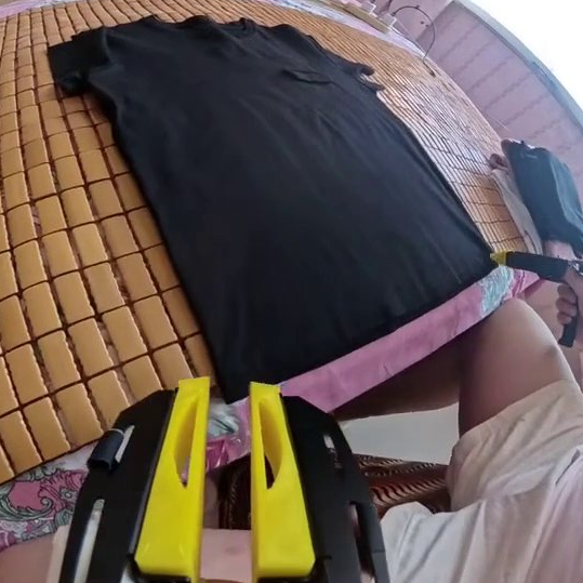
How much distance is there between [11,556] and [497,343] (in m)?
0.62

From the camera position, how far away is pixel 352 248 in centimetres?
30.6

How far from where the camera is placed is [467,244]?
42.9 centimetres

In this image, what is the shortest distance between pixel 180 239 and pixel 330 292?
133mm

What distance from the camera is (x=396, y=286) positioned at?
12.43 inches

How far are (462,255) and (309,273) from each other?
10.63 inches

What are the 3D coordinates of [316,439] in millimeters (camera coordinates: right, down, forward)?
(9, 44, 86)

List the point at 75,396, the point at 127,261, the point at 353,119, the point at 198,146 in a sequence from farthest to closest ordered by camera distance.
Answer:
1. the point at 353,119
2. the point at 198,146
3. the point at 127,261
4. the point at 75,396

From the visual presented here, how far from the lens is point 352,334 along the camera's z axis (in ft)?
0.87

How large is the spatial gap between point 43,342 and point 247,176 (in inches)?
8.80

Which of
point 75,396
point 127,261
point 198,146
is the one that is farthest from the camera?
point 198,146

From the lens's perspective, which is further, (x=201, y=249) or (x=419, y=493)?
(x=419, y=493)

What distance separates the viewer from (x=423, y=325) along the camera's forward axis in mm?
331

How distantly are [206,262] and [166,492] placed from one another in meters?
0.19

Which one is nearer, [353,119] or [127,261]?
[127,261]

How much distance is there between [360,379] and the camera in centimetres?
28.0

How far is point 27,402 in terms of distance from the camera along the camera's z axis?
0.13 m

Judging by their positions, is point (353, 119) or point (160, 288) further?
point (353, 119)

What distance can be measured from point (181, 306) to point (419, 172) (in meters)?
0.41

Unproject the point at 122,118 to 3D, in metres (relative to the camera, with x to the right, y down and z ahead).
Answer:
(-0.150, -0.181, 0.252)

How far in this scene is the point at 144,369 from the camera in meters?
0.18

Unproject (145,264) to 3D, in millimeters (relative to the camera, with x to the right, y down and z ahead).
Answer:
(-106, -24, 211)

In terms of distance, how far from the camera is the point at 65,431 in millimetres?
138
